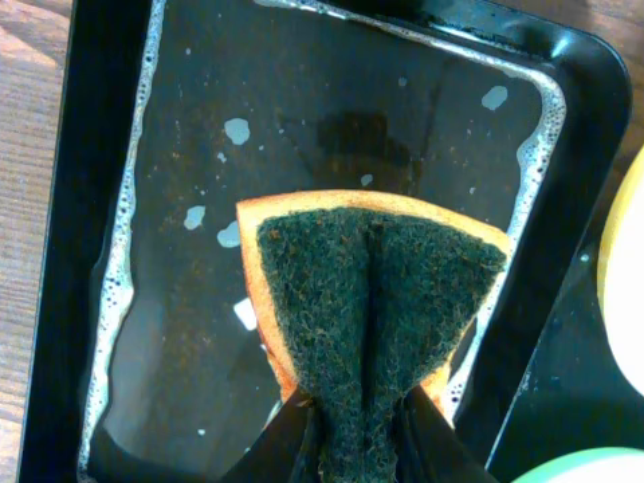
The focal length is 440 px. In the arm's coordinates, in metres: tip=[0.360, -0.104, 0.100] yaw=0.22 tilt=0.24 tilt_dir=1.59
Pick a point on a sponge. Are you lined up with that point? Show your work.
Sponge: pixel (376, 295)
Going straight down, the gripper lands at: (355, 396)
Offset right in the picture ≈ 0.004 m
Offset up in the picture ≈ 0.025 m
Picture right, in the arm's axes = (cos(yaw), sin(yaw)) = (cos(0.22), sin(0.22)) = (0.976, 0.218)
Picture up, in the arm's axes = (-sin(yaw), cos(yaw)) = (-0.218, 0.976)
Move = offset right * picture right + offset up * picture up = 0.004 * (0.976, 0.218) + 0.025 * (-0.218, 0.976) = (-0.002, 0.025) m
Goal = tip + move = (0.360, -0.104) + (-0.002, 0.025) = (0.358, -0.079) m
Length of the move = sqrt((-0.002)^2 + 0.025^2) = 0.025 m
Lined up (within 0.02 m)? 0.025 >= 0.02, so no
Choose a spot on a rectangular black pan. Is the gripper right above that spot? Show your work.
Rectangular black pan: pixel (196, 161)
Going straight down, the gripper lands at: (355, 396)
Offset right in the picture ≈ -0.063 m
Offset up in the picture ≈ 0.046 m
Picture right, in the arm's axes = (cos(yaw), sin(yaw)) = (cos(0.22), sin(0.22)) = (0.976, 0.218)
Picture up, in the arm's axes = (-sin(yaw), cos(yaw)) = (-0.218, 0.976)
Move = offset right * picture right + offset up * picture up = -0.063 * (0.976, 0.218) + 0.046 * (-0.218, 0.976) = (-0.072, 0.031) m
Goal = tip + move = (0.360, -0.104) + (-0.072, 0.031) = (0.288, -0.073) m
Length of the move = sqrt((-0.072)^2 + 0.031^2) = 0.078 m
Lined up (within 0.02 m)? 0.078 >= 0.02, so no
